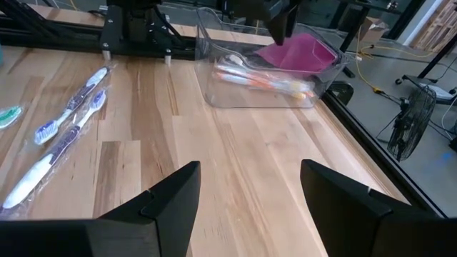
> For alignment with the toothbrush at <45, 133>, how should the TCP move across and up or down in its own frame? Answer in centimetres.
22.6 cm to the left / 4.1 cm down.
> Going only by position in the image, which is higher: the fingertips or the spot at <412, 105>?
The spot at <412, 105>.
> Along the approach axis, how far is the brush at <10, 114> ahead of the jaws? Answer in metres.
0.161 m.
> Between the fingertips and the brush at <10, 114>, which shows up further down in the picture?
The fingertips.
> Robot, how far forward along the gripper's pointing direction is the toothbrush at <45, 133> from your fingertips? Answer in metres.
0.147 m.
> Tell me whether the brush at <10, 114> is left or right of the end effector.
Left.
